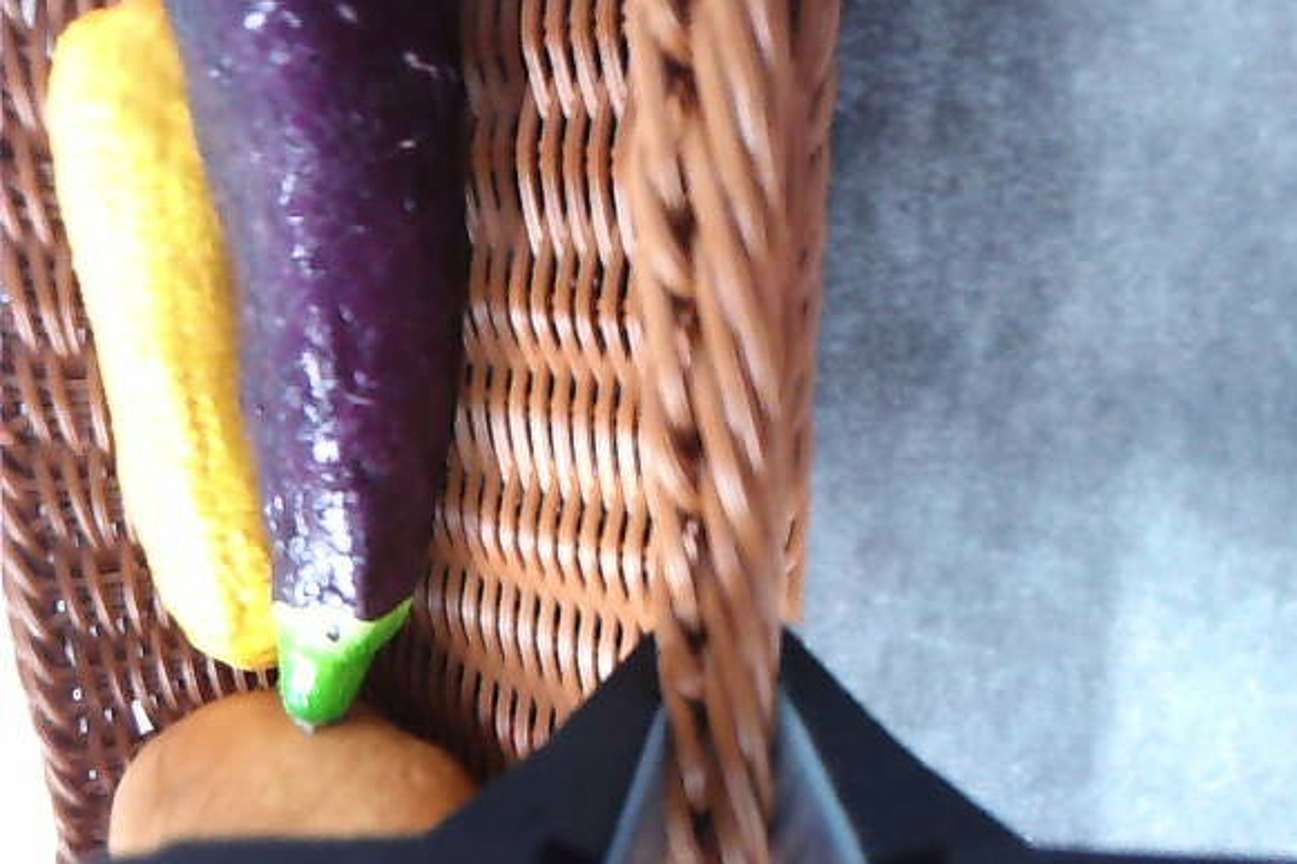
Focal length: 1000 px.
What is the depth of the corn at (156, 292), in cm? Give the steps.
Real size ≈ 11.4 cm
Opposite edges: (95, 12), (238, 669)
Apparent size = √((238 − 95)² + (669 − 12)²) = 672 px
Distance = focal length × real size / apparent size = 1000 × 11.4 / 672 = 17.0 cm
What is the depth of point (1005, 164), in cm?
13.5
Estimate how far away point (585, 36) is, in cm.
14.3
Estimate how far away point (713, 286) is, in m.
0.097
